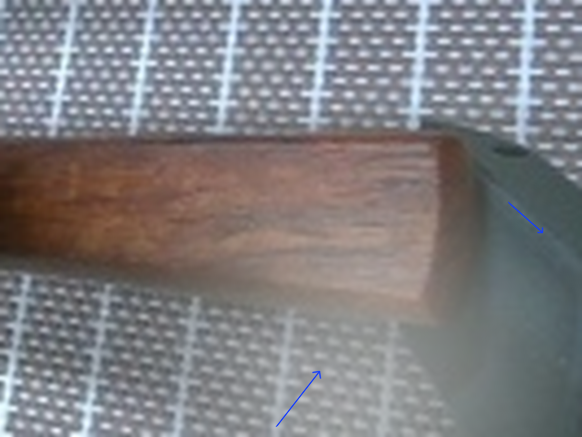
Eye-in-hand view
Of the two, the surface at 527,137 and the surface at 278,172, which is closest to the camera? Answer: The surface at 278,172 is closer to the camera.
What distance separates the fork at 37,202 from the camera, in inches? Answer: It's 3.9 in away.
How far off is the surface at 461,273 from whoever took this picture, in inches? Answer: 3.4 in, roughly.
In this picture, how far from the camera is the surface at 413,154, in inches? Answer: Depth: 3.4 in.
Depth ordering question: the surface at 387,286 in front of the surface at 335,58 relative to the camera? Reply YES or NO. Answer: YES
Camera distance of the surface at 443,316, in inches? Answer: About 3.4 in.
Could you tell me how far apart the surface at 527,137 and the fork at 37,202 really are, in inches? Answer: The distance is about 2.4 in.
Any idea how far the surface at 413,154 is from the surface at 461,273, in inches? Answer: roughly 0.4 in
